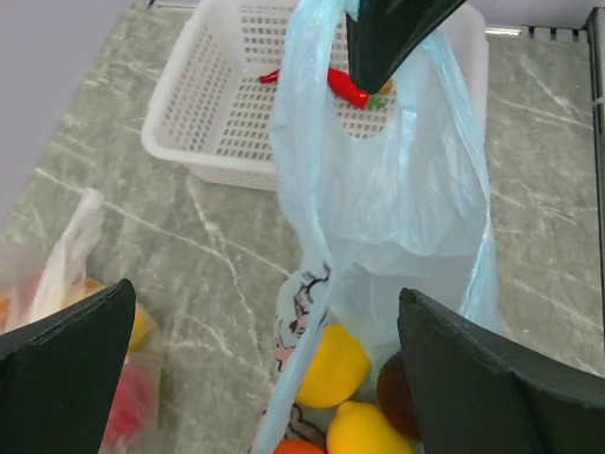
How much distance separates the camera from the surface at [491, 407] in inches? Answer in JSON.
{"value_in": 3.2}
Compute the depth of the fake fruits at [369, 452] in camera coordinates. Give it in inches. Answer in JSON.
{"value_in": 14.5}
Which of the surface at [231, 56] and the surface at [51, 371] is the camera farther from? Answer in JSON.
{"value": "surface at [231, 56]"}
